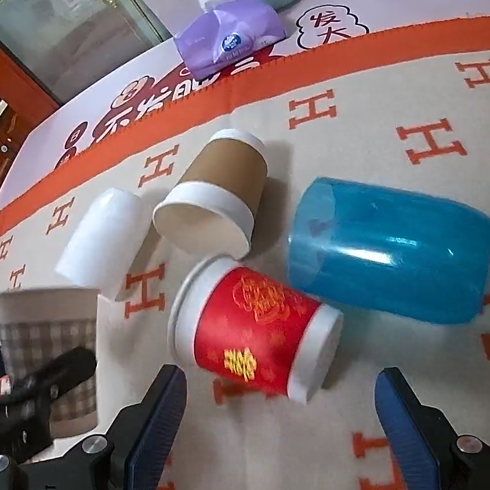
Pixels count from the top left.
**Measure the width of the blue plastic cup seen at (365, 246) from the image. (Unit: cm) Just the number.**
6.7

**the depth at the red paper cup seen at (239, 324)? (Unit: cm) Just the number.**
17.7

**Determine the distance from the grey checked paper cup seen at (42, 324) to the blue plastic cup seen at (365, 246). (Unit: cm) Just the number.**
17.7

